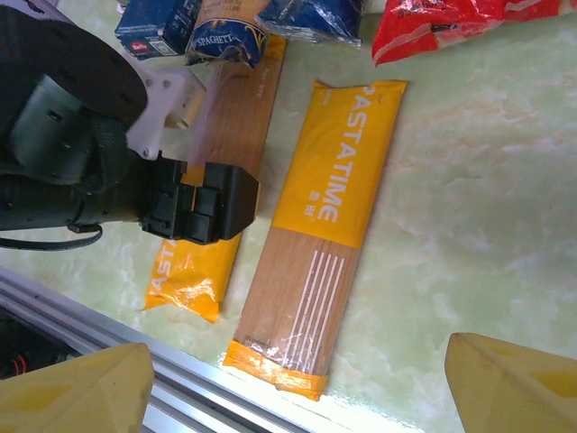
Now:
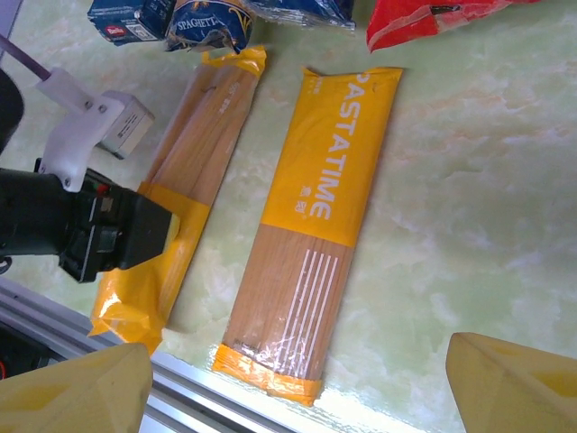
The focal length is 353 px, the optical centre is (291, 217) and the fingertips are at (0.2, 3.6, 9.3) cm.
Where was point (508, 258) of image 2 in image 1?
[507, 260]
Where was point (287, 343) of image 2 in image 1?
[295, 339]
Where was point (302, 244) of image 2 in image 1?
[310, 245]
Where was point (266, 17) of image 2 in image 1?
[279, 34]
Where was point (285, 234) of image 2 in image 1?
[294, 236]
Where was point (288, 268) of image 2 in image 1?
[297, 268]
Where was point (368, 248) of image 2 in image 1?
[373, 250]
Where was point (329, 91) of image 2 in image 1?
[337, 102]
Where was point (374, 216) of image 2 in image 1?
[379, 220]
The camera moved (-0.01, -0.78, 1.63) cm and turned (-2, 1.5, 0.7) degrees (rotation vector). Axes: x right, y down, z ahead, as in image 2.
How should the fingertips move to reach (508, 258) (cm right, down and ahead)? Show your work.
Same point in image 1: (507, 260)
Lens distortion: small
With the camera's turn undone = (507, 260) rotated by (2, -1.5, -0.7) degrees = (494, 244)
Disparity in x = 494 - 508 = -14 px
Pixels from centre = 494 - 291 = 203 px
Depth = (focal length · move right - pixels from centre · move ahead) / disparity = (353 · (-0.01) - 203 · 1.63) / (-14) = (-3.53 - 330.89) / (-14) = -334.42 / (-14) = 23.9 cm
Right of the camera ≈ 14.9 cm
Down from the camera ≈ 2.8 cm
Offset = (right, down, depth) - fingertips = (14.9, 2.8, 23.9) - (0.2, 3.6, 9.3) = (14.7, -0.8, 14.6) cm
Would the fingertips close on that exact spot? no
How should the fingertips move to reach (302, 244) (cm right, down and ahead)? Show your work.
Same point in image 1: (310, 245)
Lens distortion: small, but the point shifts too little to triangulate reliably
Depth by eye ≈ 27.7 cm
Right of the camera = (x - centre x) · depth / focal length = (302 - 291) · 27.7 / 353 = 0.9 cm
Down from the camera = (y - centre y) · depth / focal length = (244 - 217) · 27.7 / 353 = 2.1 cm
Offset = (right, down, depth) - fingertips = (0.9, 2.1, 27.7) - (0.2, 3.6, 9.3) = (0.7, -1.5, 18.4) cm
Would the fingertips close on that exact spot? no
